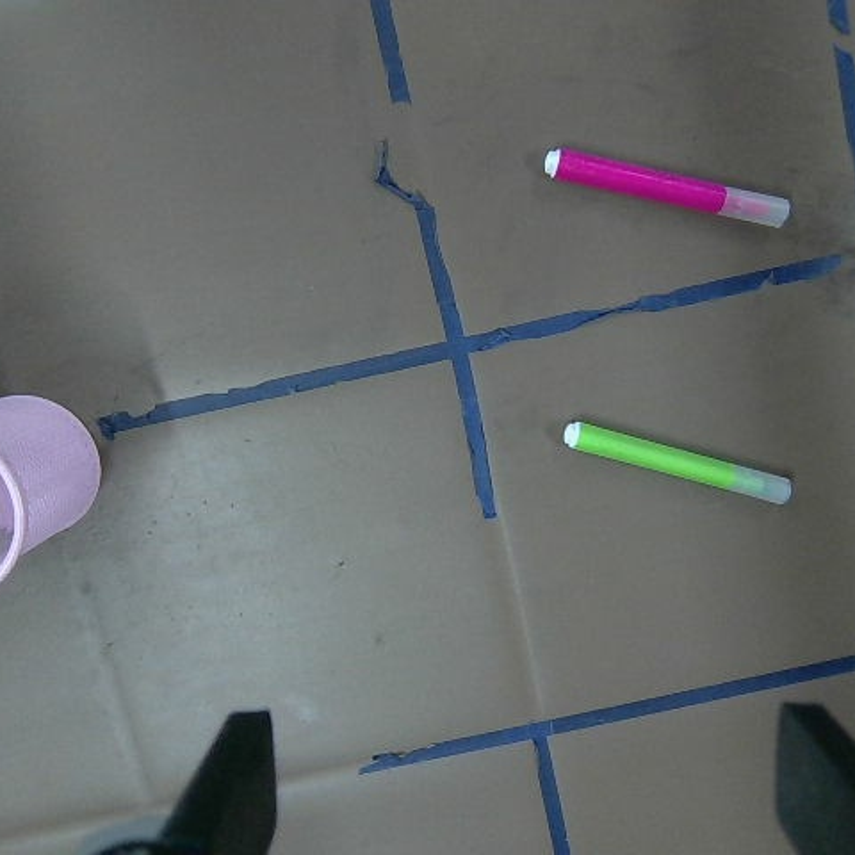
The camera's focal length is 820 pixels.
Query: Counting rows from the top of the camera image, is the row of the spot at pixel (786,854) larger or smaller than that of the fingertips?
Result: Larger
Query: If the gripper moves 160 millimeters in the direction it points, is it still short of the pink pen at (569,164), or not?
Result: Yes
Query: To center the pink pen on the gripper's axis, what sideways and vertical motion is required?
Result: 45 millimeters to the right / 172 millimeters up
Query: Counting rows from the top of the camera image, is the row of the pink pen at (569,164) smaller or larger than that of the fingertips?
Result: Smaller
